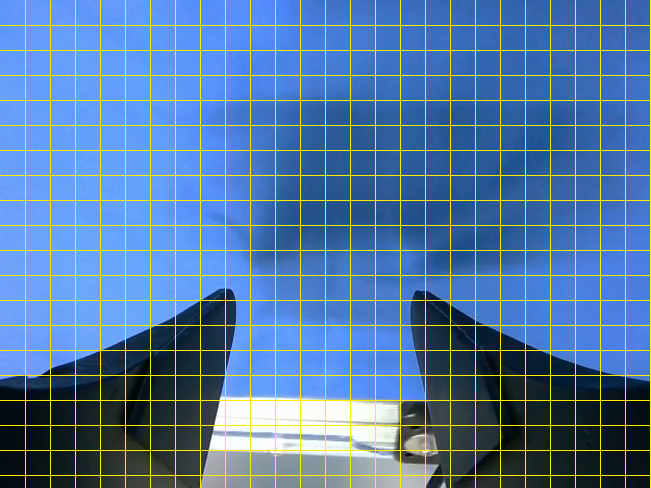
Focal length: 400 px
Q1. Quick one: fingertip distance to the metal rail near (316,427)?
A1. 15.2 cm

